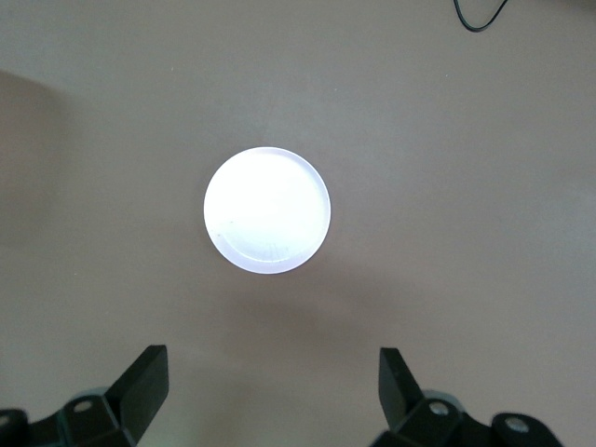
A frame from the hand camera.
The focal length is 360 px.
How far away from the viewer does pixel (x=366, y=316) sit? Answer in centimeters. Return JSON. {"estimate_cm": 55.7}
What's the camera's distance to pixel (x=242, y=164)? Answer in centimeters. Return JSON. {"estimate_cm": 53.0}
At what distance from the camera does pixel (x=375, y=225) appear? Answer in centimeters. Return JSON. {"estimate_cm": 54.1}
Work out how far pixel (x=538, y=115) is from the camera's viewpoint. Answer in centimeters. Return JSON. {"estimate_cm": 51.5}
Tell me if pixel (x=31, y=34) is nearer to the camera than 20cm. Return JSON. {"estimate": false}
How far off is pixel (x=538, y=115) from pixel (x=366, y=316)? Answer in centimeters. Return JSON. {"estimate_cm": 38.8}
